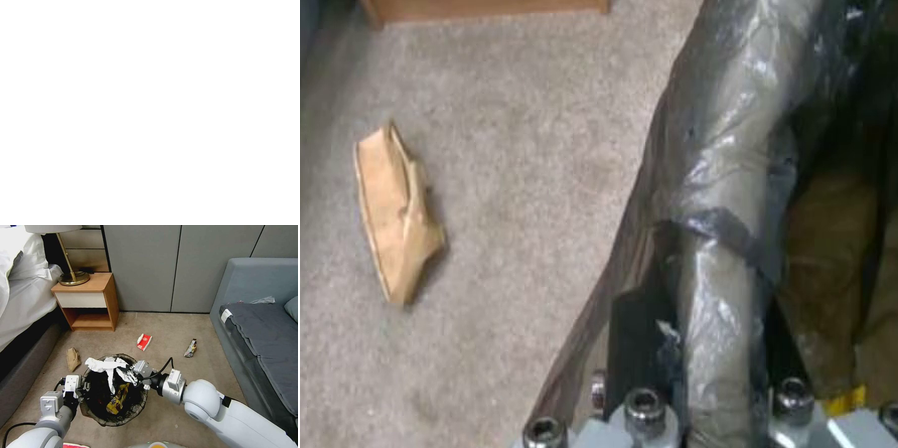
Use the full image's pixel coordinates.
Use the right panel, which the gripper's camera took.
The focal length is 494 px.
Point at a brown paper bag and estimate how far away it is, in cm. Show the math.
Location: (396, 211)
Endpoints: (376, 130), (419, 283)
Apparent span = √((419 - 376)² + (283 - 130)²) = 159 px
Real span ≈ 18.6 cm
Distance = focal length · real span / apparent span = 494 · 18.6 / 159 = 57.8 cm
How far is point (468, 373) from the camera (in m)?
0.541
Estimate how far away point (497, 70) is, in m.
0.754
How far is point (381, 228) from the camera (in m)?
0.587
